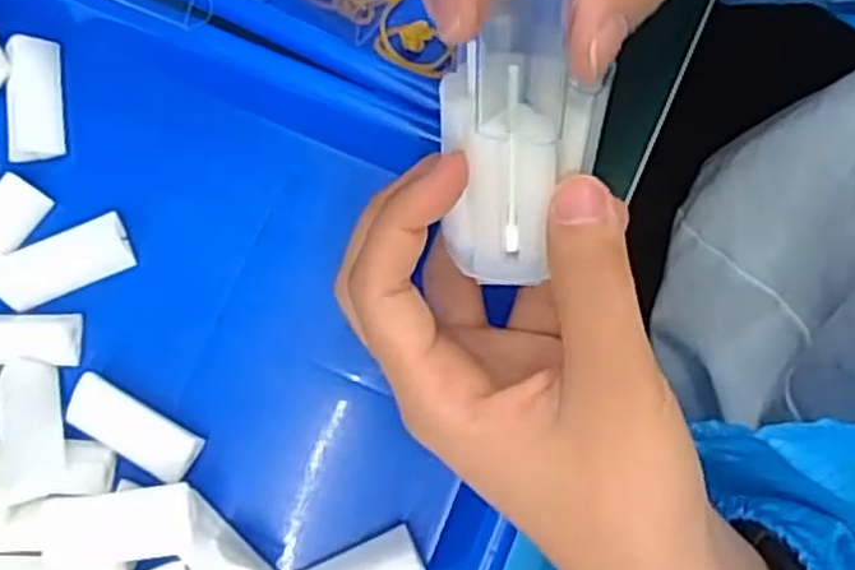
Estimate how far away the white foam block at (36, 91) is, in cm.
32.5
